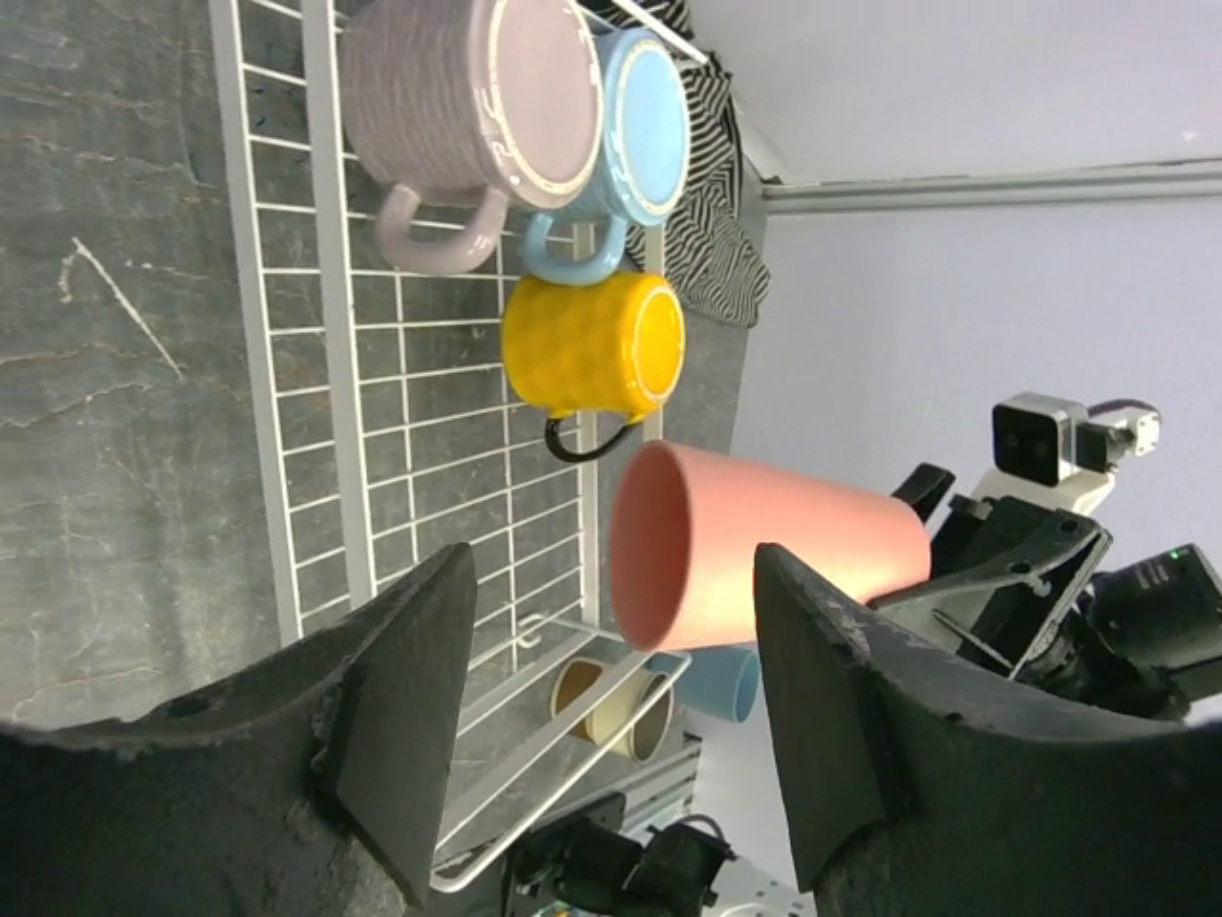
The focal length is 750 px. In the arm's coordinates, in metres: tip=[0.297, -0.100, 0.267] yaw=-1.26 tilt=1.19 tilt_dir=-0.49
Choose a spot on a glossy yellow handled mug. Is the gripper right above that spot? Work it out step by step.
Glossy yellow handled mug: at (587, 348)
Going straight down, the gripper lands at: (8, 453)
Offset right in the image ≈ 0.239 m
Offset up in the image ≈ 0.031 m
Image right, in the arm's axes = (cos(yaw), sin(yaw)) = (cos(-1.26), sin(-1.26)) = (0.306, -0.952)
Image up, in the arm's axes = (-sin(yaw), cos(yaw)) = (0.952, 0.306)
Move = offset right × image right + offset up × image up = 0.239 × (0.306, -0.952) + 0.031 × (0.952, 0.306) = (0.103, -0.218) m
Target = tip + move = (0.297, -0.100) + (0.103, -0.218) = (0.400, -0.318) m
Length of the move = √(0.103² + (-0.218)²) = 0.241 m
Lined up (within 0.02 m)? 0.241 ≥ 0.02, so no
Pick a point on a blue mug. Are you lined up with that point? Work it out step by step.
Blue mug: at (638, 180)
Going straight down, the gripper lands at: (8, 453)
Offset right in the image ≈ 0.248 m
Offset up in the image ≈ 0.122 m
Image right, in the arm's axes = (cos(yaw), sin(yaw)) = (cos(-1.26), sin(-1.26)) = (0.306, -0.952)
Image up, in the arm's axes = (-sin(yaw), cos(yaw)) = (0.952, 0.306)
Move = offset right × image right + offset up × image up = 0.248 × (0.306, -0.952) + 0.122 × (0.952, 0.306) = (0.192, -0.199) m
Target = tip + move = (0.297, -0.100) + (0.192, -0.199) = (0.489, -0.299) m
Length of the move = √(0.192² + (-0.199)²) = 0.277 m
Lined up (within 0.02 m)? 0.277 ≥ 0.02, so no
